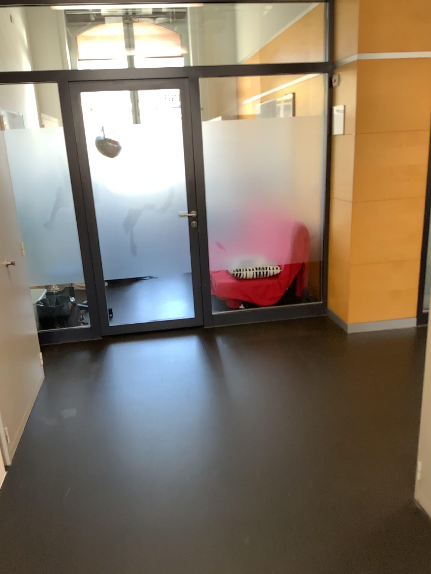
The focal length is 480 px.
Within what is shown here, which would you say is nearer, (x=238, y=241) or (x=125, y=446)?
(x=125, y=446)

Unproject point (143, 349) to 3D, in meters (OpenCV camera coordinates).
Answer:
(-0.58, 0.50, 3.84)

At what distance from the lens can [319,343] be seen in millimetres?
3848

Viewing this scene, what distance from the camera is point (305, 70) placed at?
348 centimetres

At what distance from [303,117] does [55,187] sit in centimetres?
210

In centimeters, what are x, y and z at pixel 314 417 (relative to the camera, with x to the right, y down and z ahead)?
(58, 76, 281)

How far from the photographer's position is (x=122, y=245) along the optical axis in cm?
398

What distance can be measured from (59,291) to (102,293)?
35 centimetres

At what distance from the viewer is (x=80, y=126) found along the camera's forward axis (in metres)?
3.64

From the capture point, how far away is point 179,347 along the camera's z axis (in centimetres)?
384

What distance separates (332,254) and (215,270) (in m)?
1.02

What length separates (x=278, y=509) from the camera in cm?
213

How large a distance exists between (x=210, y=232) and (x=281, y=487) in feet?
7.52

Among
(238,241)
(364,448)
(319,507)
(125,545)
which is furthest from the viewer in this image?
(238,241)

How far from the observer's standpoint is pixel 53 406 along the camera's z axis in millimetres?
3064

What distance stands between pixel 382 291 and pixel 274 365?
3.78 feet

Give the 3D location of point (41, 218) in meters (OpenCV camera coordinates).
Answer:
(-1.38, -0.54, 3.80)

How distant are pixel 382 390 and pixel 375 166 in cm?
165

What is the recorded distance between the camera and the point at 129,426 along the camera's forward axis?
2812 millimetres

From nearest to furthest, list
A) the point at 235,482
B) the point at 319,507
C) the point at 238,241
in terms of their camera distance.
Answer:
the point at 319,507, the point at 235,482, the point at 238,241

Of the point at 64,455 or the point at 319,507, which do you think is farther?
the point at 64,455

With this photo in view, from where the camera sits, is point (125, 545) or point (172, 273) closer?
point (125, 545)

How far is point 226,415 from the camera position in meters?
2.88
